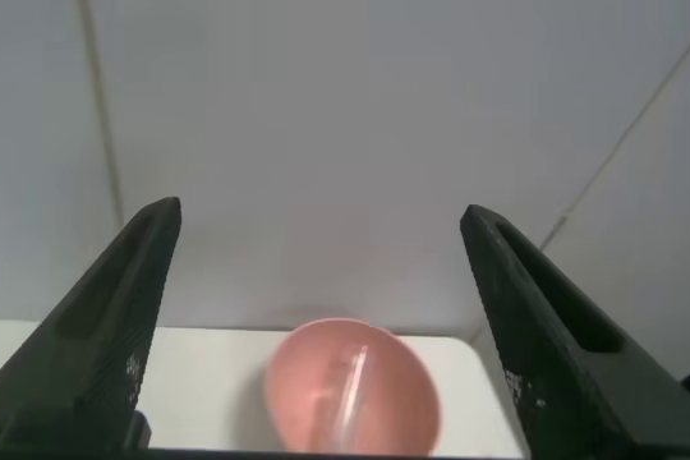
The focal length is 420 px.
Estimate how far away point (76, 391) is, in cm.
7.1
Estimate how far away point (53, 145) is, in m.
0.297
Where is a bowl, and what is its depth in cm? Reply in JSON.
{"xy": [394, 426], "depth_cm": 36.8}
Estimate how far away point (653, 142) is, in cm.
33.4
